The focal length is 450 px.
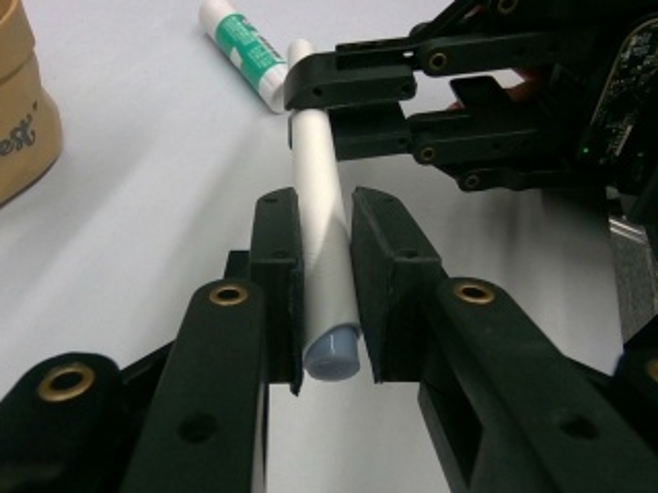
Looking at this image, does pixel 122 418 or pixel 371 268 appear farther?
pixel 371 268

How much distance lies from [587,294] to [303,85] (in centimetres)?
18.9

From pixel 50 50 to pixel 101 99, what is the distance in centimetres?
5.7

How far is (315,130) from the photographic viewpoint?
0.462ft

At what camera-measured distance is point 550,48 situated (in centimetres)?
13.7

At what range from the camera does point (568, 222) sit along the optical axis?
270 mm

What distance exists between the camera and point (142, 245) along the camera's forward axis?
7.81 inches

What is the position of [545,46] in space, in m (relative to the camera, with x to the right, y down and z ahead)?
(0.063, -0.058, 0.134)

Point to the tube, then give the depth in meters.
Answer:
[243,48], 0.268 meters

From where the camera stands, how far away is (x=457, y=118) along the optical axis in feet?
0.520

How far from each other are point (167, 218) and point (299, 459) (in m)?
0.123

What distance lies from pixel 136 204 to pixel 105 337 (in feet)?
0.230

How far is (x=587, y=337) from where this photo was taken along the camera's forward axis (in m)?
0.224

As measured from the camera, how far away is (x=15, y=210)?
0.633 ft

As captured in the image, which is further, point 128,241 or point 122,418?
point 128,241

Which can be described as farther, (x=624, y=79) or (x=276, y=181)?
(x=276, y=181)

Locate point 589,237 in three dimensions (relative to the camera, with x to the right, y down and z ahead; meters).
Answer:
(0.148, -0.005, 0.267)

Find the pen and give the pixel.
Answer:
(317, 175)

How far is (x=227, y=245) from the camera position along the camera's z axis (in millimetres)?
209
